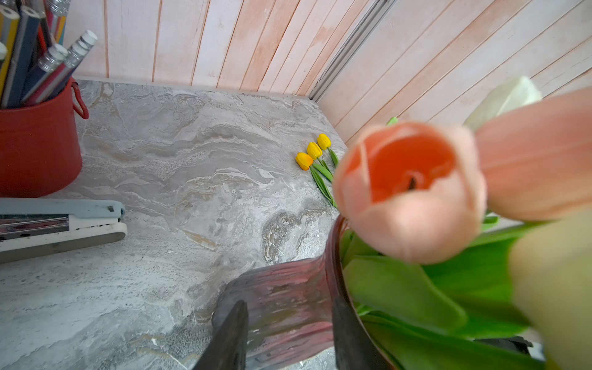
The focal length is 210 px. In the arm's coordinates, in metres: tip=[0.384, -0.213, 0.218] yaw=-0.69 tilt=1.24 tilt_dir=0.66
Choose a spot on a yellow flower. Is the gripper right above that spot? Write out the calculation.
Yellow flower: pixel (305, 161)
Where the gripper would land: (190, 349)
Gap right in the picture ≈ 0.148 m
Gap up in the picture ≈ 0.336 m
Picture right, in the arm's axes = (cos(yaw), sin(yaw)) = (cos(-0.69), sin(-0.69)) = (0.771, -0.637)
Picture up, in the arm's axes = (-sin(yaw), cos(yaw)) = (0.637, 0.771)
Move = gap right × picture right + gap up × picture up = 0.148 × (0.771, -0.637) + 0.336 × (0.637, 0.771) = (0.328, 0.165) m
Target = tip + move = (0.384, -0.213) + (0.328, 0.165) = (0.712, -0.048) m
Distance to move = √(0.328² + 0.165²) = 0.367 m
Lined up (within 0.02 m)? 0.367 ≥ 0.02, so no
